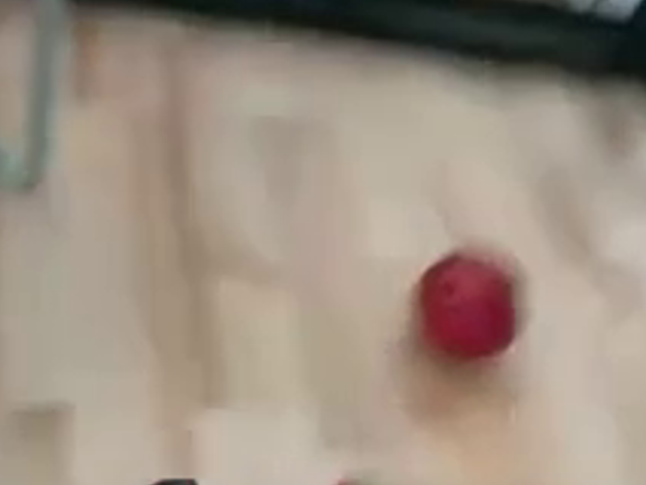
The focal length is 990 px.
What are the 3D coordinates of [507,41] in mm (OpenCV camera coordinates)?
(117, -125, 626)

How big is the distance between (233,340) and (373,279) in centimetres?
8.0

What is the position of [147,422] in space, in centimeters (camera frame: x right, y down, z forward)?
(-6.2, 6.5, 36.0)

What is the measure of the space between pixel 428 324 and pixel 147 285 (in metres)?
0.115

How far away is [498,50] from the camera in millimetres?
627

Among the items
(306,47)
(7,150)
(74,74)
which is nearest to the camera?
(7,150)

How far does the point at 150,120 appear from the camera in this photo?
0.497 meters

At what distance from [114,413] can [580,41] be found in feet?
1.391

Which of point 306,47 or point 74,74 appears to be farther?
point 306,47

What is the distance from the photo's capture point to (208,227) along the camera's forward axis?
1.470ft

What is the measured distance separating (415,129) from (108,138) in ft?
0.549

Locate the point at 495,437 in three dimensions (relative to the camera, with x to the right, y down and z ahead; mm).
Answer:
(70, 79, 391)

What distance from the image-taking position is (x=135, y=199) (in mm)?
451

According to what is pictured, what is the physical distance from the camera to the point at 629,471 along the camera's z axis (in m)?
0.393

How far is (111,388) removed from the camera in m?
0.368

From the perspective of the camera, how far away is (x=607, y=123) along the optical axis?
61.3 centimetres

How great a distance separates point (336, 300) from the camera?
0.432 meters

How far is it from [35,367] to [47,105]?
0.113 metres

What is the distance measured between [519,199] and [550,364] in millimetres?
120

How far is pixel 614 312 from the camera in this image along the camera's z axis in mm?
470

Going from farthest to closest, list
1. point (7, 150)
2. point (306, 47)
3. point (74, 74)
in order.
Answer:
point (306, 47)
point (74, 74)
point (7, 150)
